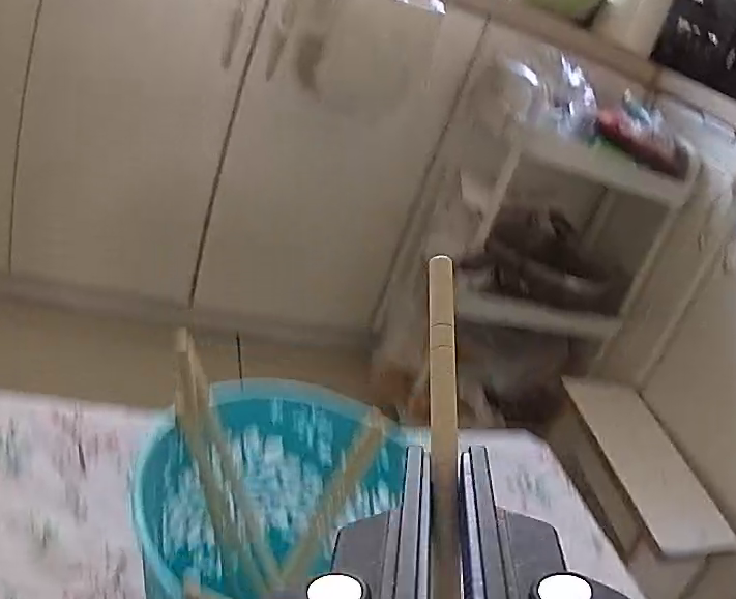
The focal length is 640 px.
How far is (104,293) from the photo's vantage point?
1145mm

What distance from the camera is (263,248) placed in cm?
116.9

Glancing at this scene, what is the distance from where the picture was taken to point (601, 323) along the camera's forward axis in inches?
44.77

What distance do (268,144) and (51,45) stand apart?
0.418 meters

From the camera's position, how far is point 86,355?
1105mm

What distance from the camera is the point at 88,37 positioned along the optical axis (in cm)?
90.1

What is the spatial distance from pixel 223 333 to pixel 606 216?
0.817 metres

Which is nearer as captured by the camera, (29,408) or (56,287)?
(29,408)

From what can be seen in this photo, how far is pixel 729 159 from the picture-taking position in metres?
0.969

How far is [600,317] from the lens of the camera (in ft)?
3.716

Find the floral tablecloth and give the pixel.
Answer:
(4, 564)

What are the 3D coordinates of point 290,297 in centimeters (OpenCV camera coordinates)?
(-15.1, -0.3, 123.8)

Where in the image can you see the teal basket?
[192,491]

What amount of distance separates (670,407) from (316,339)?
2.308ft

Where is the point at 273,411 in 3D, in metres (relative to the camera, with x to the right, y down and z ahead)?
(-0.042, 0.049, 0.277)

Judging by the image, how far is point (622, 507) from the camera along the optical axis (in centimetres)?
84.5

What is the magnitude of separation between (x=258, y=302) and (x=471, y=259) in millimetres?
449

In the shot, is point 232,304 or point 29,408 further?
point 232,304

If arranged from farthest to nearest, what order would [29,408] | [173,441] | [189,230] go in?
1. [189,230]
2. [29,408]
3. [173,441]
